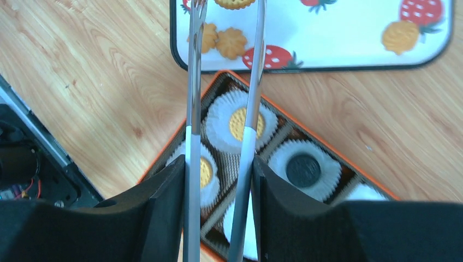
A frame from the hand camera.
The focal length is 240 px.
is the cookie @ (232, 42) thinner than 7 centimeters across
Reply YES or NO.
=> YES
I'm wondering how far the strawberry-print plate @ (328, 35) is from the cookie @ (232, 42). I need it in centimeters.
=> 13.0
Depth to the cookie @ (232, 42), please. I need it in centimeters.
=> 32.6
